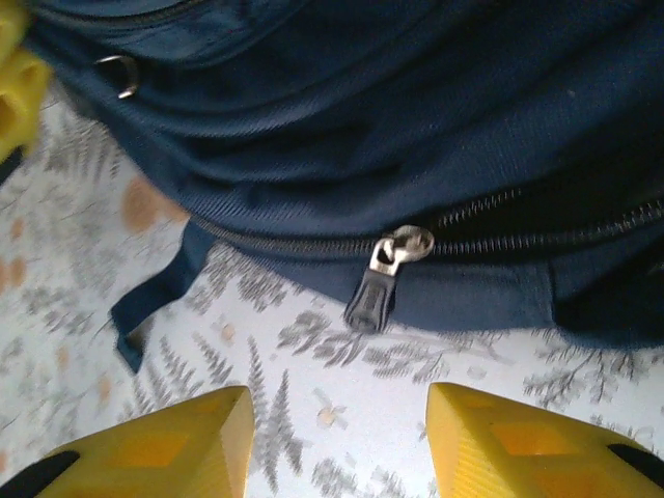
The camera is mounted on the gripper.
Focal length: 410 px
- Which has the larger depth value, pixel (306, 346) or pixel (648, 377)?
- That's pixel (306, 346).
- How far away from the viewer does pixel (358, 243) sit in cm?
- About 12.5 cm from the camera.
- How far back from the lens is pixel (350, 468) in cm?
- It's about 18.5 cm away.
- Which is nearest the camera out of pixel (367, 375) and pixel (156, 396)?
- Should be pixel (367, 375).
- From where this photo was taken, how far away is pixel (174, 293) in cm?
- It's 24.9 cm away.
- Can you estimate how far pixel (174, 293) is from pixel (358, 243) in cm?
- Looks like 16.5 cm.
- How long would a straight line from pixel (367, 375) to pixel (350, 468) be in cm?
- I'd say 4.4 cm.
